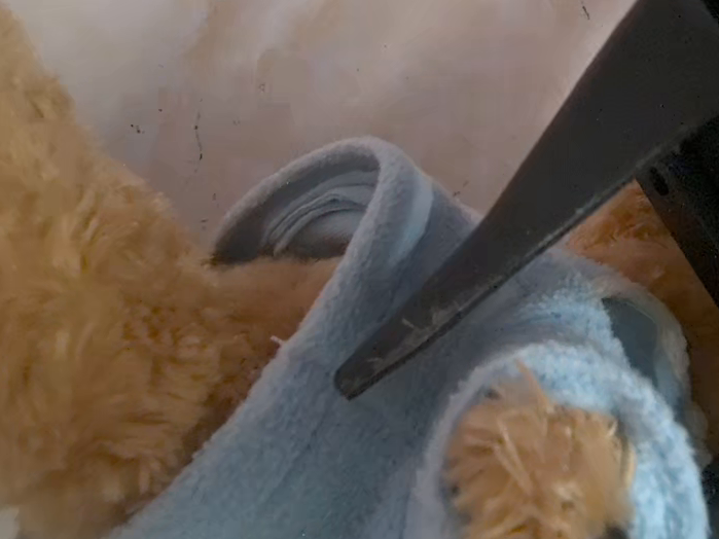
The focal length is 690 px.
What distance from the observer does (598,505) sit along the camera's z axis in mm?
86

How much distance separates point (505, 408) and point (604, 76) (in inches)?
1.82

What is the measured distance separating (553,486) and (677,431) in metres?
0.023

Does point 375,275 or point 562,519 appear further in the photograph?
point 375,275

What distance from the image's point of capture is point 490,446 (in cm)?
9.3

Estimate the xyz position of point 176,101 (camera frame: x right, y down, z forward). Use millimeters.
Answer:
(-61, -57, 264)

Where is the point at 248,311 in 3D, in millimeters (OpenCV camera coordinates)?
(-18, 6, 140)

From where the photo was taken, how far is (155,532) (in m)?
0.121

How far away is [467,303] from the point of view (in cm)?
10.5

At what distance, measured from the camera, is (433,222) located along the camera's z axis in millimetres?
125

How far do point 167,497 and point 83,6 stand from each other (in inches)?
7.67

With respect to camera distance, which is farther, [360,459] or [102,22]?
[102,22]

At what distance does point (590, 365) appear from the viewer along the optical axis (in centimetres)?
9.8

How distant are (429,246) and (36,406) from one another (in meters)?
0.063

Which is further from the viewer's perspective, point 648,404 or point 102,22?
point 102,22

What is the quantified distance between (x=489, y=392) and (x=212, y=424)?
0.052m

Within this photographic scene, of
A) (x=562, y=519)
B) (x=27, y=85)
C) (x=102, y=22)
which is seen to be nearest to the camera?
(x=562, y=519)

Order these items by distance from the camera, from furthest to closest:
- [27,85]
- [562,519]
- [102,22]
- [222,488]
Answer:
[102,22]
[27,85]
[222,488]
[562,519]

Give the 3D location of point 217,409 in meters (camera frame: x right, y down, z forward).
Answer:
(-0.021, 0.021, 0.131)

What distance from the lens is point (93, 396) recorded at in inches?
5.00

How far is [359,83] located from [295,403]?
179mm

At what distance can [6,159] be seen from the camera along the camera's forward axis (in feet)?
0.430

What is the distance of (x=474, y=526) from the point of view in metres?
0.086
